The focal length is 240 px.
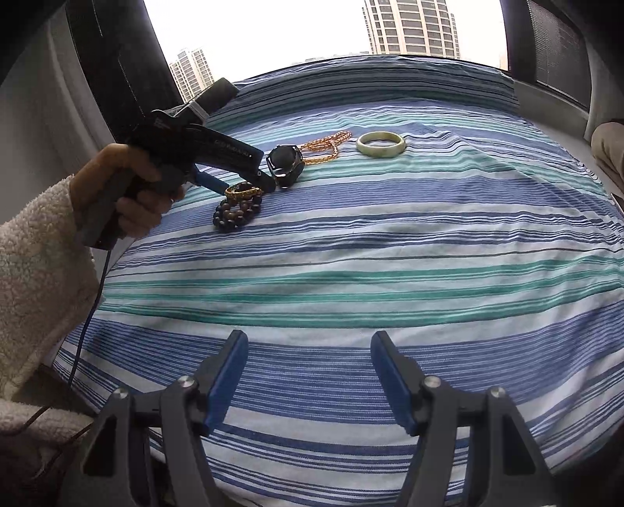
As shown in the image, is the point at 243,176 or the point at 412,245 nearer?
the point at 412,245

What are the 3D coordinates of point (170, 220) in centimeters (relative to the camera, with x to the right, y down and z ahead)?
(-22.4, -7.7, 33.6)

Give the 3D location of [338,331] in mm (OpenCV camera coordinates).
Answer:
(21, 45, 166)

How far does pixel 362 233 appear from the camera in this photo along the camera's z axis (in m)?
0.217

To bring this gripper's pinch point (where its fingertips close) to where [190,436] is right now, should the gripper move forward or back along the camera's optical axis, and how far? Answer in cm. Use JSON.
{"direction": "back", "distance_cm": 7.9}

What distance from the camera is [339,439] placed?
118 millimetres

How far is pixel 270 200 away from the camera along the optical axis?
29.3cm

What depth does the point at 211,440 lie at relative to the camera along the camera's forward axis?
128 mm

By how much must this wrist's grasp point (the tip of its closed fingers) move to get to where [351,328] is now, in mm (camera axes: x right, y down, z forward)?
(29, 6, 35)

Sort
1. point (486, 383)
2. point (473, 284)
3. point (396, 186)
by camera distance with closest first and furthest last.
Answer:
1. point (486, 383)
2. point (473, 284)
3. point (396, 186)

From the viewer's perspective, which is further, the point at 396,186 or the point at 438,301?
the point at 396,186

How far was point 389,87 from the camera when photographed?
0.480 meters

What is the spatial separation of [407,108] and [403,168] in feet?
1.026

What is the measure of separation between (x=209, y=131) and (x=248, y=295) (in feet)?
0.500

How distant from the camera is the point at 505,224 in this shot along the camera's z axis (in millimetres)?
183

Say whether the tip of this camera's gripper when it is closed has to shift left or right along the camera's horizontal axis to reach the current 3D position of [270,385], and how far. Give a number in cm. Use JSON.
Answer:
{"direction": "left", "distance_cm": 2.8}

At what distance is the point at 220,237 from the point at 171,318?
111 mm

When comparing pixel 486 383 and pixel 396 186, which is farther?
pixel 396 186

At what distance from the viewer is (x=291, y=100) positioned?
21.66 inches

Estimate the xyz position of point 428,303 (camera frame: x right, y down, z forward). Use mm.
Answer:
(88, 26, 160)

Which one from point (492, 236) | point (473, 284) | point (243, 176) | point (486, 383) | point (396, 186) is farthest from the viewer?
point (396, 186)

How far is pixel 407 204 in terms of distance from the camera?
9.01 inches

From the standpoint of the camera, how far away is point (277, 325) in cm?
18.0

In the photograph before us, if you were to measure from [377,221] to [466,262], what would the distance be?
0.095m

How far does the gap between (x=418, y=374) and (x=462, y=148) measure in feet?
1.138

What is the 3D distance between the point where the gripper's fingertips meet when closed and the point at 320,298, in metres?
0.060

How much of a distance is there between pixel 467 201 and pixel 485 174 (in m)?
0.080
